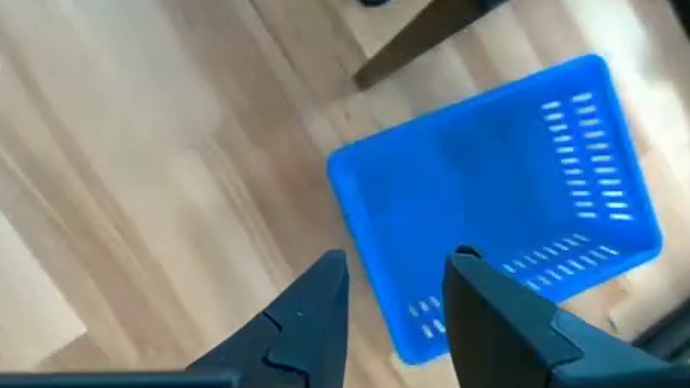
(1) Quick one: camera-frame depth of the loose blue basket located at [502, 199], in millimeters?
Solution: About 313 millimeters
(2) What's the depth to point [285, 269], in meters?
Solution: About 0.30 meters
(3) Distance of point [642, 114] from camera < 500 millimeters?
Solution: Yes
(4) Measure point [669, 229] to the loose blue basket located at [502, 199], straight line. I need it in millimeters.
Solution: About 128 millimeters
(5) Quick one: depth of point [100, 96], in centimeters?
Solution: About 27 centimeters
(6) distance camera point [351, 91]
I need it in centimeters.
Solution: About 29 centimeters
